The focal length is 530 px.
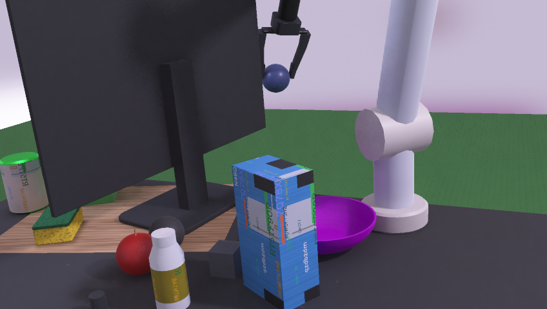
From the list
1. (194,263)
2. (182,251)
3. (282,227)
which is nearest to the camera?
(282,227)

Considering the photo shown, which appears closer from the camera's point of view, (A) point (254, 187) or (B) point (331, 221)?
(A) point (254, 187)

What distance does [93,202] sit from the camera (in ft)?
3.487

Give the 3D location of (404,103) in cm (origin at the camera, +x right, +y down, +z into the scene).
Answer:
(19.6, -7.7, 78.7)

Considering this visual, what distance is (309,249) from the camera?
0.662 m

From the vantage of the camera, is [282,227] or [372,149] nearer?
[282,227]

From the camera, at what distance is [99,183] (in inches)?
32.73

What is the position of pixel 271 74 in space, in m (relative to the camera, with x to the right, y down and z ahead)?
(-0.005, -0.185, 1.211)

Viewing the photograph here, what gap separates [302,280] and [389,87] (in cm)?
31.6

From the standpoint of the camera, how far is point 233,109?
3.590 feet

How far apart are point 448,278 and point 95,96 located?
578 mm

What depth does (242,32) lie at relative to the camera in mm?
1092

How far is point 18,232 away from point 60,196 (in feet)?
0.821

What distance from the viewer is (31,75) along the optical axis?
71.9 cm

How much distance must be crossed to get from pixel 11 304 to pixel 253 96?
24.62 inches

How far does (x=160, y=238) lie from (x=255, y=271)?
133 millimetres

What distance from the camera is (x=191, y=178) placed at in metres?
0.971

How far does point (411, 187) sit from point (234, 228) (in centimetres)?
30.5

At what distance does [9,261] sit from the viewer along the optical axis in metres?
0.852

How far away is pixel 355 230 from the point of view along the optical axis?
84.6cm

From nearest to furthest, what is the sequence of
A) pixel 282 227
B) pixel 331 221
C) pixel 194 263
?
pixel 282 227, pixel 194 263, pixel 331 221

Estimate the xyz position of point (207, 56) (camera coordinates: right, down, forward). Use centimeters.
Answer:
(-12.7, -18.8, 101.1)

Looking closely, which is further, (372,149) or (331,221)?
(331,221)
